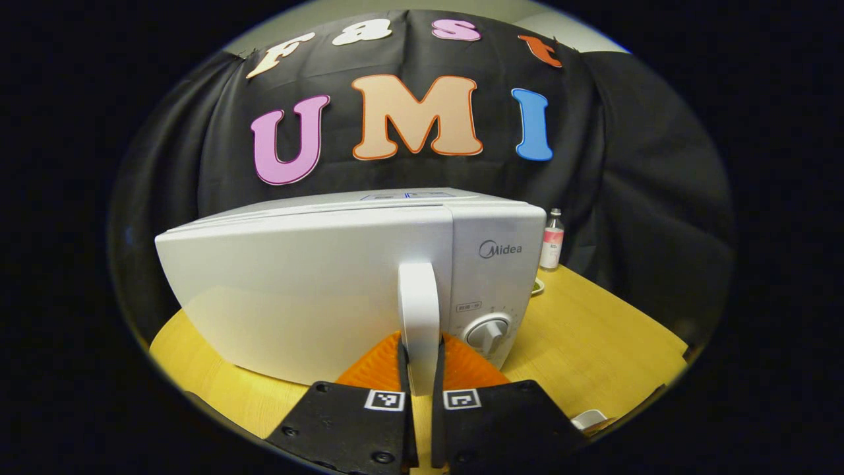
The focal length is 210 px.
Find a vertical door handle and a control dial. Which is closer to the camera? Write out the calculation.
Vertical door handle: at (419, 316), depth ~ 10.0 cm
Control dial: at (488, 330), depth ~ 13.1 cm
Comparison: 10.0 < 13.1
Answer: vertical door handle
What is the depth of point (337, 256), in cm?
11.1
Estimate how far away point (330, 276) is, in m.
0.114
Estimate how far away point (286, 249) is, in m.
0.106
